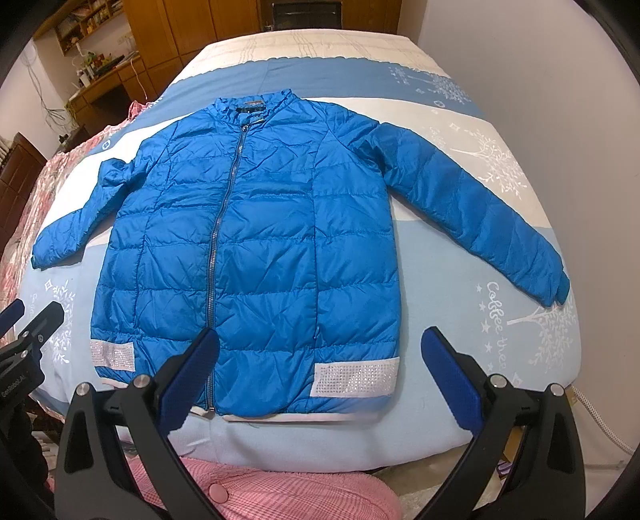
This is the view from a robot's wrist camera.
Along the camera's viewing axis, the point at 152,288 is 27.4 centimetres out.
The estimated depth of the point at 388,237 from the camera is 30.4 centimetres.
The distance from the camera to the point at 444,146 is 41.2 centimetres.
The point at 434,135 appears at a camera distance of 42.4 centimetres.
The distance from the camera to the point at 405,216 comes out to 34.3 centimetres.
The point at 444,146 and the point at 285,237 are 37.5 centimetres apart.
In this image, the depth of the point at 180,196 is roughly 33.5 centimetres.
Going straight from the point at 152,288 to the point at 434,135 covers 57.4 centimetres.
